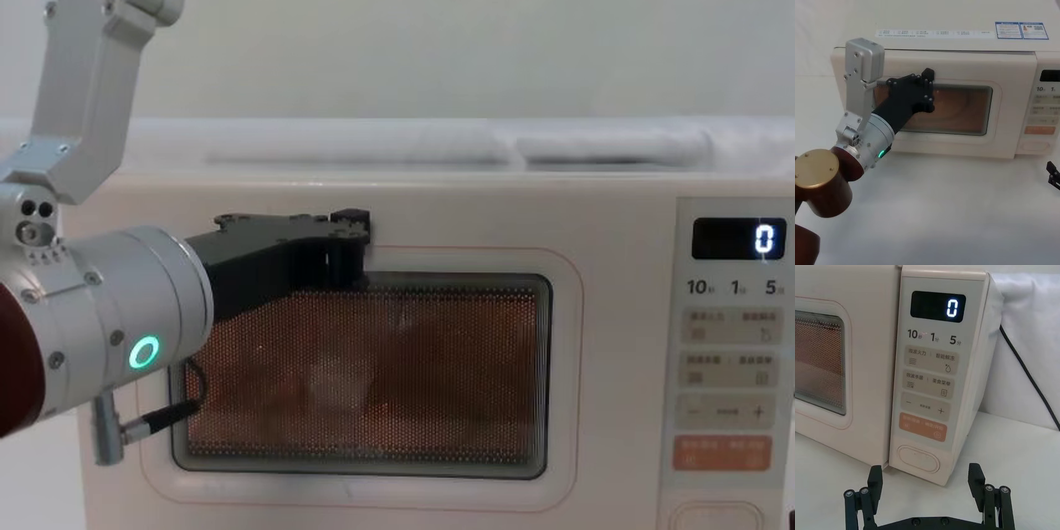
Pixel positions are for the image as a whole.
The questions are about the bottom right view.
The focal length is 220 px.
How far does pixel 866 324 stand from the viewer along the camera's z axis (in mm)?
236

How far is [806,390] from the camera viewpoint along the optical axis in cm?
31.3

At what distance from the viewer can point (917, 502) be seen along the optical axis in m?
0.258

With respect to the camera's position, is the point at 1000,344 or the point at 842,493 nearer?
the point at 842,493

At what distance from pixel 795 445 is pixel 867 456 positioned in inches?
5.05

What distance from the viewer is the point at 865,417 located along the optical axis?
0.279 m

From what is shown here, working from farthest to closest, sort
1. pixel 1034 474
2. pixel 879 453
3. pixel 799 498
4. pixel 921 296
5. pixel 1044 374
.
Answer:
1. pixel 1044 374
2. pixel 1034 474
3. pixel 879 453
4. pixel 799 498
5. pixel 921 296

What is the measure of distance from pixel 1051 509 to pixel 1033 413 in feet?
0.854

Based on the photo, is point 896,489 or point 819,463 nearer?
point 896,489

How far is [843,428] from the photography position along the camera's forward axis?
0.303 metres

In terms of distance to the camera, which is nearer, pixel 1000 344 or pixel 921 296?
pixel 921 296

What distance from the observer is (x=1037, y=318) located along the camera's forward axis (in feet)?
1.395

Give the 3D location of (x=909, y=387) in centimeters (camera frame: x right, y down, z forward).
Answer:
(-2.1, -1.1, 24.0)

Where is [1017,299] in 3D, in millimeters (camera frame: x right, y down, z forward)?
(173, -189, 427)

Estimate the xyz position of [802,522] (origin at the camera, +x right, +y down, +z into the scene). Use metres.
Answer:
(-0.130, 0.129, 0.214)

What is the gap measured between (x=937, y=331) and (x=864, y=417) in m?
0.145

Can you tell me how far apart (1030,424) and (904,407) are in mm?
373

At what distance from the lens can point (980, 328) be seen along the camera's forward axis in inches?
8.05

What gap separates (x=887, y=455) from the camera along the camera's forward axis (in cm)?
29.1

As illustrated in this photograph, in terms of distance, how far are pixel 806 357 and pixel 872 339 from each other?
0.116 m

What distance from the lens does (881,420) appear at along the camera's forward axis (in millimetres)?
271

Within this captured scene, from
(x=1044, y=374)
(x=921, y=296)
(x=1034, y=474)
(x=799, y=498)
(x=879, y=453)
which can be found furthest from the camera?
(x=1044, y=374)

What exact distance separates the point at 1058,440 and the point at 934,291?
1.321 ft
